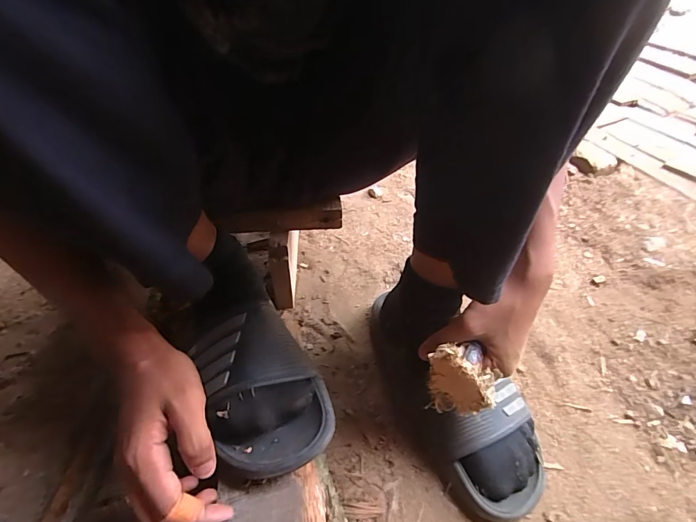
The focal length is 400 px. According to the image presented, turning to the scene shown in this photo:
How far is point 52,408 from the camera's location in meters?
0.423

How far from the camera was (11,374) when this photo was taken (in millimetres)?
461

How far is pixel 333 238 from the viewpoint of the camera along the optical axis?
0.667m

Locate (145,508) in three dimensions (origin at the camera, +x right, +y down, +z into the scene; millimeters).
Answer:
(-131, 160, 255)

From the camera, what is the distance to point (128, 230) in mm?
216

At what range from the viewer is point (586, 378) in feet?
1.672

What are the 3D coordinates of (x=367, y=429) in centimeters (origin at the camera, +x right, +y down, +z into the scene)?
(2.0, 17.7, 41.6)

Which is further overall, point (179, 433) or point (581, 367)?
point (581, 367)

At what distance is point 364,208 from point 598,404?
456mm

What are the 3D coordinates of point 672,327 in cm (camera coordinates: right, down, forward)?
(47.1, 9.6, 58.0)

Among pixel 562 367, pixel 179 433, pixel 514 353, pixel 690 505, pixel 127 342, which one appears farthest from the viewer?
pixel 562 367

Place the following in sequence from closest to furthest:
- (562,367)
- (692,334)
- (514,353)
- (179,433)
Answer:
1. (179,433)
2. (514,353)
3. (562,367)
4. (692,334)

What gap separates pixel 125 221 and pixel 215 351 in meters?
0.148

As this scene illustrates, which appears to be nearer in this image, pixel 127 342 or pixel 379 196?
pixel 127 342

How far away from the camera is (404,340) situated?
0.429m

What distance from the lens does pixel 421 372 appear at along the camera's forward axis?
0.409 meters

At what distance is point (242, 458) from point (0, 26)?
289 mm

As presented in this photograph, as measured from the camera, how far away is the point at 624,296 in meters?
0.635

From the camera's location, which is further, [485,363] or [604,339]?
[604,339]

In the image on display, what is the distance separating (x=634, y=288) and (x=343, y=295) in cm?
47.4

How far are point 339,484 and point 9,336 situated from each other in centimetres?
45.8

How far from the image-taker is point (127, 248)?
217 mm

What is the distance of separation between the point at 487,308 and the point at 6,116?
12.98 inches
